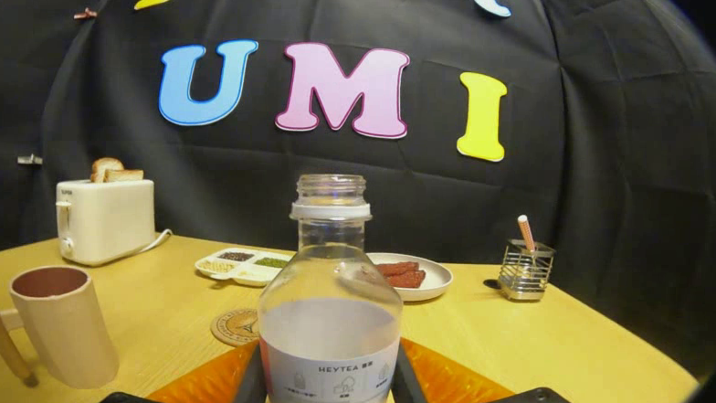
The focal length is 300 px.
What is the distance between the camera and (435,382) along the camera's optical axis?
0.092 metres

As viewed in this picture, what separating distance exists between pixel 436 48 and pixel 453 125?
27.8 cm

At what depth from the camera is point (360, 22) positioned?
28.91 inches

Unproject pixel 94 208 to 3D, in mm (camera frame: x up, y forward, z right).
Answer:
(-5, 362, -443)

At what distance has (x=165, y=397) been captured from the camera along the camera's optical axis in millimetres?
66

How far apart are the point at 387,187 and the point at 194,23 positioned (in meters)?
0.864

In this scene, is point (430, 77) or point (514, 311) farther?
point (430, 77)

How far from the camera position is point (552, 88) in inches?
31.11

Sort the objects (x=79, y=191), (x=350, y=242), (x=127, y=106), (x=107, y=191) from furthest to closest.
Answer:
(x=127, y=106)
(x=107, y=191)
(x=79, y=191)
(x=350, y=242)

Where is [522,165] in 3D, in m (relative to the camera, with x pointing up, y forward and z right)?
(0.126, 0.789, 0.490)

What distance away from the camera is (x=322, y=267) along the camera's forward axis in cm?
10.6

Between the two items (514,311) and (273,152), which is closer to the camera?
(514,311)

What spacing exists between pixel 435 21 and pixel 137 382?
1088 millimetres

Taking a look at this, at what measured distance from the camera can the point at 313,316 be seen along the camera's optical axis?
0.096 metres

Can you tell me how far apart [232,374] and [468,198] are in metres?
0.777

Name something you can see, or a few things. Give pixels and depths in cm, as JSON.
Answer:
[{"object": "bottle", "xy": [330, 334], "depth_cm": 9.3}, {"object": "coaster", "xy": [236, 327], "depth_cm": 24.7}]

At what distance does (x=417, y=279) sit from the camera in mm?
489

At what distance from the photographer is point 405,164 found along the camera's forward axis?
2.503 ft
